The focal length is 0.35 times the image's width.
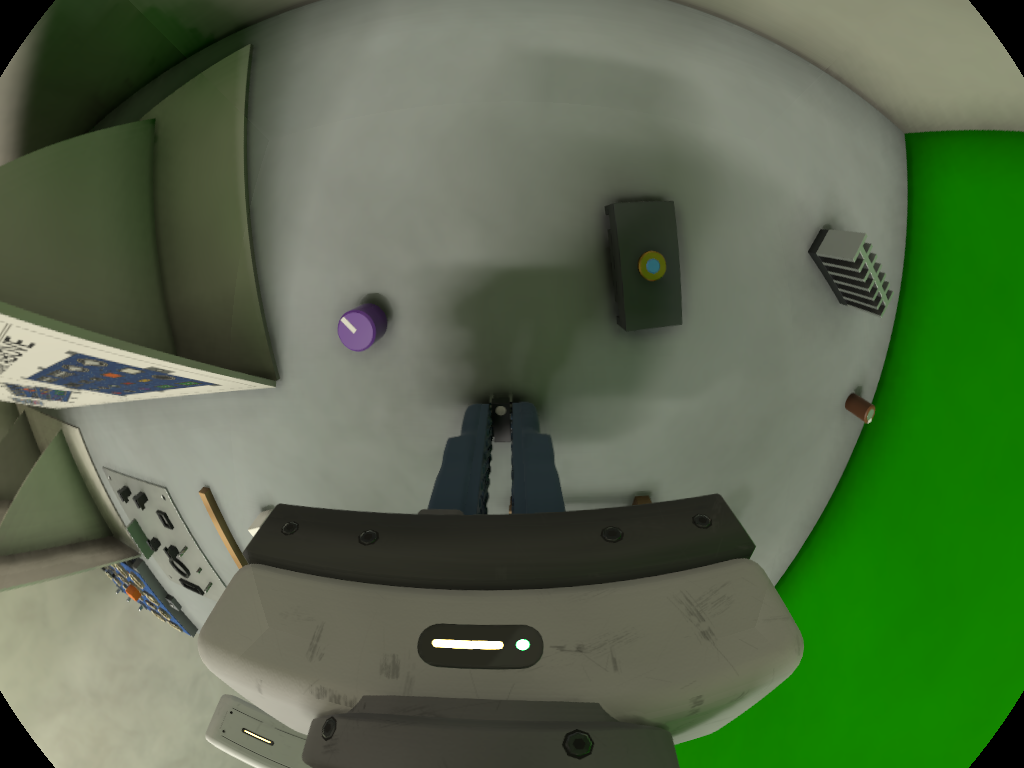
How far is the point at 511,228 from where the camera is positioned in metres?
0.138

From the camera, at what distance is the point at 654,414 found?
0.560 ft

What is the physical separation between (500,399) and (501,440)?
19 mm

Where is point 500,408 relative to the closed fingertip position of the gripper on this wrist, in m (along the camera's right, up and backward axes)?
(0.000, 0.007, 0.006)

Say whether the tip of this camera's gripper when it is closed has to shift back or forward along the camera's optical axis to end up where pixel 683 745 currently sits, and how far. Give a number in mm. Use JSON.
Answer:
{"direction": "forward", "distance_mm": 122}

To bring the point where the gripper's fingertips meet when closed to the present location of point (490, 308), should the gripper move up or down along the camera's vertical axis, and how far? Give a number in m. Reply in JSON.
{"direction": "up", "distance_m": 0.050}

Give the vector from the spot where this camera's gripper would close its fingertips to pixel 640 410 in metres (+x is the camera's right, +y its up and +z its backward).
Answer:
(0.068, 0.004, -0.007)

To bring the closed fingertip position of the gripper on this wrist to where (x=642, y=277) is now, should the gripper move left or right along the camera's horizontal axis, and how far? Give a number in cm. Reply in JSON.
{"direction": "right", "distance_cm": 5.6}

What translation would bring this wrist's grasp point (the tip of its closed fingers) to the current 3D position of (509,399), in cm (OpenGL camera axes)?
(0.3, 1.1, 0.4)

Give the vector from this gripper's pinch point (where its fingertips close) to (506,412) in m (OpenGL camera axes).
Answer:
(0.002, 0.005, 0.005)

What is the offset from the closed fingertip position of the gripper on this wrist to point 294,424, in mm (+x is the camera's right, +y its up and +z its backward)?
(-116, -5, -11)

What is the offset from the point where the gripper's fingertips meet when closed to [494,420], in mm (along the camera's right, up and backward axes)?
(-3, 1, 4)

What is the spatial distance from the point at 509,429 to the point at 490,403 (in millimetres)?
15

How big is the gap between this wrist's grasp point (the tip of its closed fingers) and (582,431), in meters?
0.041

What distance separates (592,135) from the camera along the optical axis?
0.122 metres

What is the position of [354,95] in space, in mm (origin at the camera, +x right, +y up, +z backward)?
(-70, 128, -112)

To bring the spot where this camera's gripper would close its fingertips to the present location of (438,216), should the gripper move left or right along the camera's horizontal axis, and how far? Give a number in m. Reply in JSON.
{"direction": "left", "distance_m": 0.026}

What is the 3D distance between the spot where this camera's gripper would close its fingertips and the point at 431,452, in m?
0.044

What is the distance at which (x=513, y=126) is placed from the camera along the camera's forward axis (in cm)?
12.1
